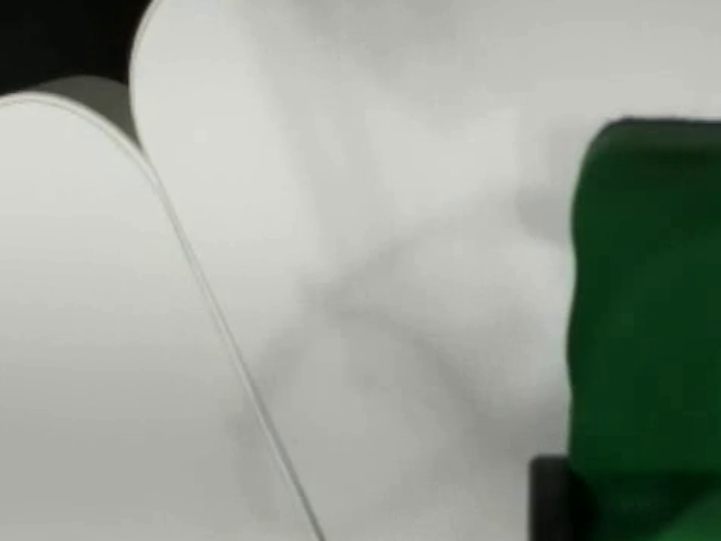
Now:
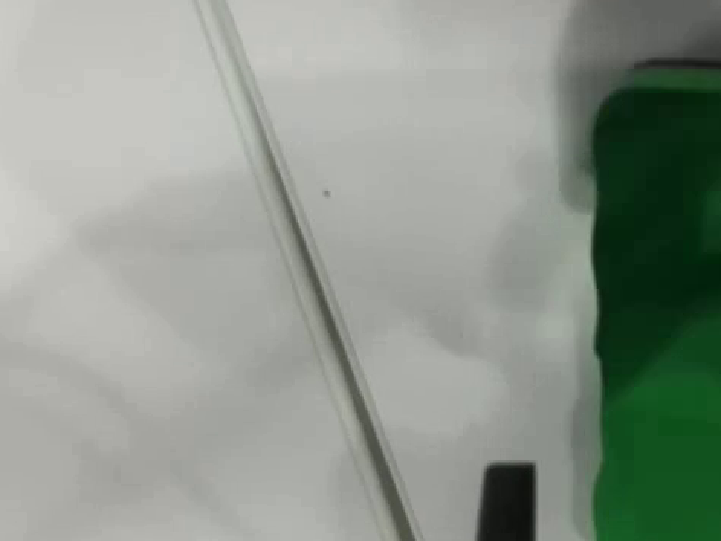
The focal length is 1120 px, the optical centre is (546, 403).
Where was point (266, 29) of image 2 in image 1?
[266, 361]
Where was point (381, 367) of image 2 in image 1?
[337, 524]
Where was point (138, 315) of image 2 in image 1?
[212, 493]
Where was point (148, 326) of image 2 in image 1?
[218, 498]
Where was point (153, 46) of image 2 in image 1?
[213, 365]
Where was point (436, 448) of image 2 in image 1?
out of view
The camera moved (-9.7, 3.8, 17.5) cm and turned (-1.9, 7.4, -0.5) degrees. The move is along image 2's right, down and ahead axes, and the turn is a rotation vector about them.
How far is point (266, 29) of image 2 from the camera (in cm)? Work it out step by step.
Match in image 1: (266, 361)
Lens distortion: small
Corrected for the turn = (266, 361) rotated by (1.9, -7.4, 0.5) degrees = (106, 318)
Parallax in y = 318 - 29 = 289 px
Pixels from centre = 318 - 403 = -85 px
Depth = (focal length * move down - pixels from centre * move ahead) / parallax = (1120 * 3.8 - (-85) * 17.5) / 289 = (4256 - (-1487.5)) / 289 = 5743.5 / 289 = 19.9 cm
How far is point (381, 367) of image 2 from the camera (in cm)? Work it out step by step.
Match in image 1: (337, 524)
Lens distortion: small
Corrected for the turn = (337, 524) rotated by (1.9, -7.4, 0.5) degrees = (183, 487)
Parallax in x = 183 - 381 = -198 px
Pixels from centre = 183 - 546 = -363 px
Depth = (focal length * move right - pixels from centre * move ahead) / parallax = (1120 * (-9.7) - (-363) * 17.5) / (-198) = (-10864 - (-6352.5)) / (-198) = -4511.5 / (-198) = 22.8 cm
